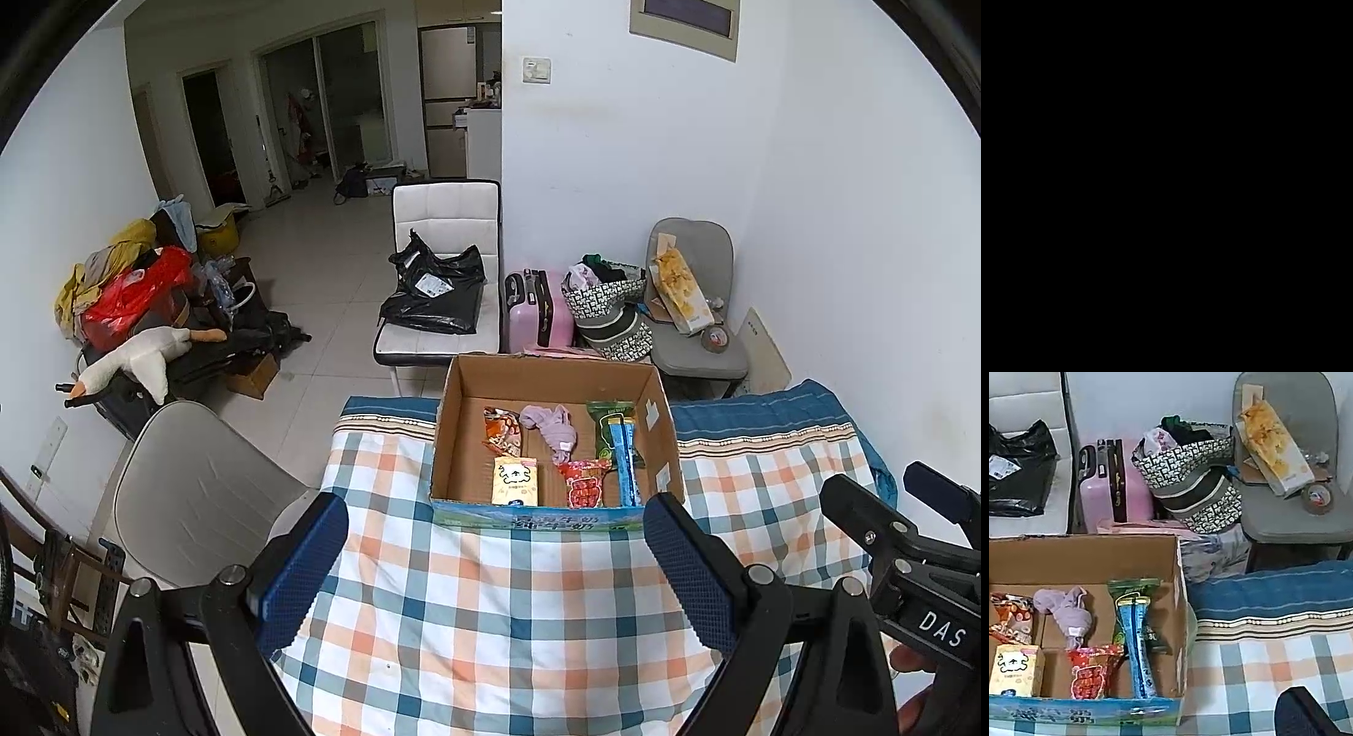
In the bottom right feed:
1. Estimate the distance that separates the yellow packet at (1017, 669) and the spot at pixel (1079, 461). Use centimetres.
104 cm
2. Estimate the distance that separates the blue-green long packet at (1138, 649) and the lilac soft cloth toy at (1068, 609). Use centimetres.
13 cm
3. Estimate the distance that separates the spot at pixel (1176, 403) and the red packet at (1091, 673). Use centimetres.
107 cm
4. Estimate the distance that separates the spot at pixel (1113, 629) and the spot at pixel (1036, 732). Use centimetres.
19 cm
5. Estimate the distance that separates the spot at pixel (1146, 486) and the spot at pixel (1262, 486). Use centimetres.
38 cm
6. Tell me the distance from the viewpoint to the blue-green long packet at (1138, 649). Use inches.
20 in
